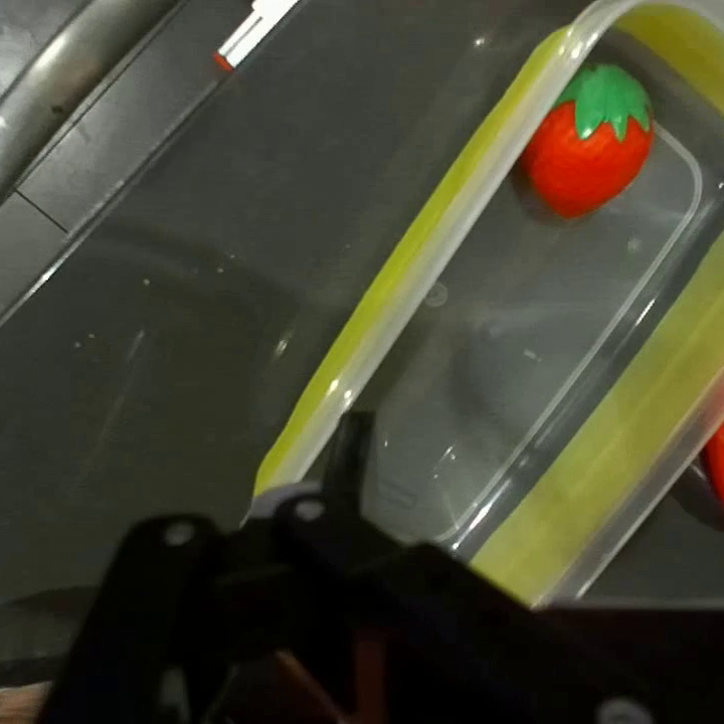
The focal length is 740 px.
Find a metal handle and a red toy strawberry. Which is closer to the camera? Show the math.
Metal handle: pixel (58, 92), depth ~ 30.1 cm
Red toy strawberry: pixel (585, 152), depth ~ 24.9 cm
Comparison: 24.9 < 30.1
Closer: red toy strawberry
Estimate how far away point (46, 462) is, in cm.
27.4
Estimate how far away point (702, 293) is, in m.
0.292
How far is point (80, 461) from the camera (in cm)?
27.6
